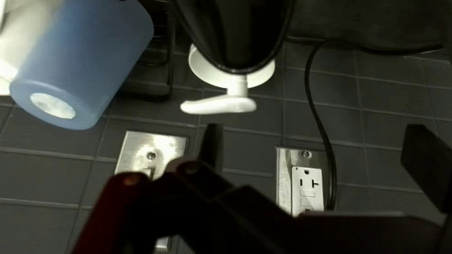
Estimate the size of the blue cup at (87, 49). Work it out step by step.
Actual span ≈ 12.6 cm
Edges: (43, 120), (119, 0)
Span in pixels = √((119 − 43)² + (120 − 0)²) = 142 px
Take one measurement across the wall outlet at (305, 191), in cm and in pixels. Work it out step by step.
Actual span ≈ 3.4 cm
Edges: (291, 191), (322, 191)
Span in pixels = 322 − 291 = 31 px
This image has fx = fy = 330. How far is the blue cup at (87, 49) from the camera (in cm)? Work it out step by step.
Depth = focal length × actual span / span in pixels = 330 × 12.6 / 142 = 29.3 cm
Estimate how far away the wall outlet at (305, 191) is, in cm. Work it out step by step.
Depth = focal length × actual span / span in pixels = 330 × 3.4 / 31 = 36.2 cm
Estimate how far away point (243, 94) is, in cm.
17.3
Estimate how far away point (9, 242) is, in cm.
28.6
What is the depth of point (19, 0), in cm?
28.7
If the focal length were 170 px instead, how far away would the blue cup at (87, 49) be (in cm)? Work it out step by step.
Depth = focal length × actual span / span in pixels = 170 × 12.6 / 142 = 15.1 cm
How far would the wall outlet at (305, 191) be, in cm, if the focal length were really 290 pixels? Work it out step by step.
Depth = focal length × actual span / span in pixels = 290 × 3.4 / 31 = 31.8 cm
